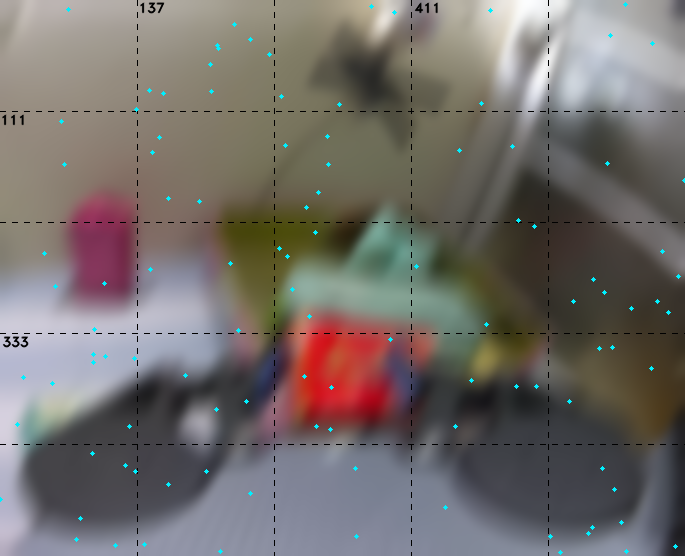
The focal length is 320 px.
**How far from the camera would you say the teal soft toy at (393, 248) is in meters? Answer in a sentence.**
It's 0.418 meters away.

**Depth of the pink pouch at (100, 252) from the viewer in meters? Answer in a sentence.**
That's 0.250 meters.

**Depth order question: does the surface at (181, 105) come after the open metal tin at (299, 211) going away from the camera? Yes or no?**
no

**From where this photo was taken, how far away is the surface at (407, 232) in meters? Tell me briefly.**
Somewhere near 0.449 meters.

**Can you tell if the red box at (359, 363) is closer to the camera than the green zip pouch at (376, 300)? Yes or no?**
yes

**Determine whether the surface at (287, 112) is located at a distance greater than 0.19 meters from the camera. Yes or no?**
yes

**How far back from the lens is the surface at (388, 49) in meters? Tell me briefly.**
About 0.329 meters from the camera.

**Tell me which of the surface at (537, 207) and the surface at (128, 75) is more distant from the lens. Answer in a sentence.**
The surface at (537, 207) is the more distant one.

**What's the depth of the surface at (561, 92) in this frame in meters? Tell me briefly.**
Roughly 0.381 meters from the viewpoint.

